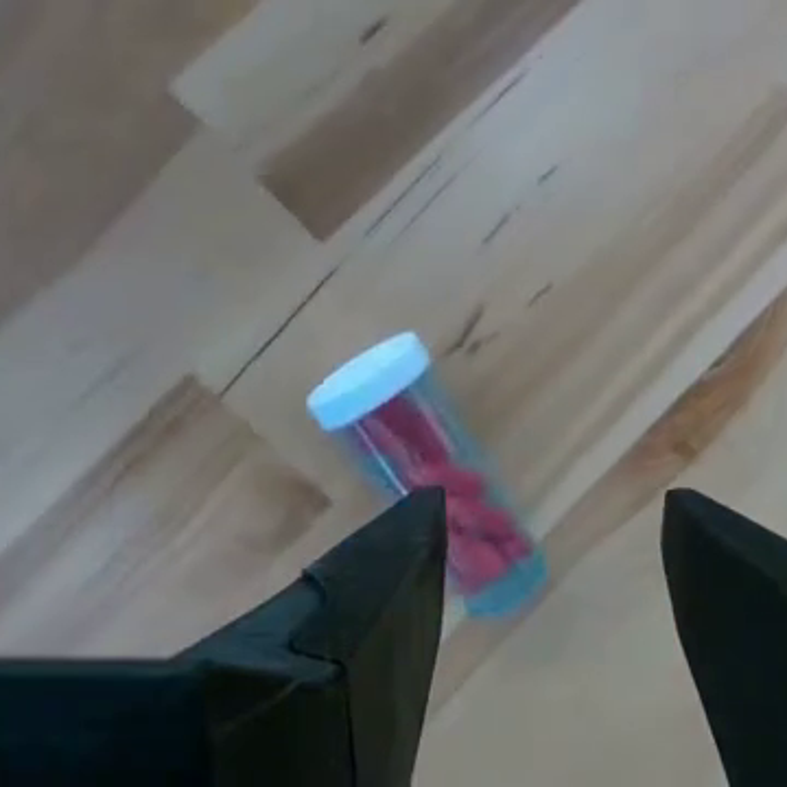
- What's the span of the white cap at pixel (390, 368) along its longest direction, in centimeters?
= 2.8
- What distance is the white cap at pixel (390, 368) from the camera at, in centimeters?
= 14.7
